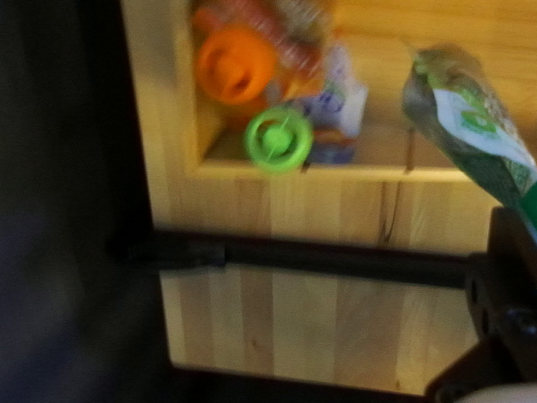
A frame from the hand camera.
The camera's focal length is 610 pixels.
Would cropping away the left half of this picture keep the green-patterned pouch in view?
yes

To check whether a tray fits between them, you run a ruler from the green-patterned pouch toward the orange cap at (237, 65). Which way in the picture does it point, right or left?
left

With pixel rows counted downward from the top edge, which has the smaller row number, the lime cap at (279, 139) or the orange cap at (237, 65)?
the orange cap

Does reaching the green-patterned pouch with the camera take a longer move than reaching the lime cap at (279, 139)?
no

